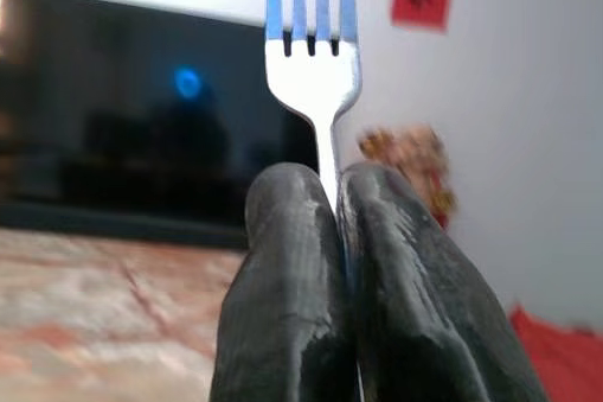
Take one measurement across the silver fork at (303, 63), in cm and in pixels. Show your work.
Actual size ≈ 2.3 cm
Edge pixels: (267, 66), (358, 60)
Size in pixels = √((358 - 267)² + (66 - 60)²) = 91 px
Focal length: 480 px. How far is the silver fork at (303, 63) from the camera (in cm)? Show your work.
Depth = focal length × actual size / size in pixels = 480 × 2.3 / 91 = 12.1 cm
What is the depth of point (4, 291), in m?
0.590
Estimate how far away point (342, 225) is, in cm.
8.3
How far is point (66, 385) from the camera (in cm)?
41.3
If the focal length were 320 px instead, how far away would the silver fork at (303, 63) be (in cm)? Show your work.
Depth = focal length × actual size / size in pixels = 320 × 2.3 / 91 = 8.1 cm
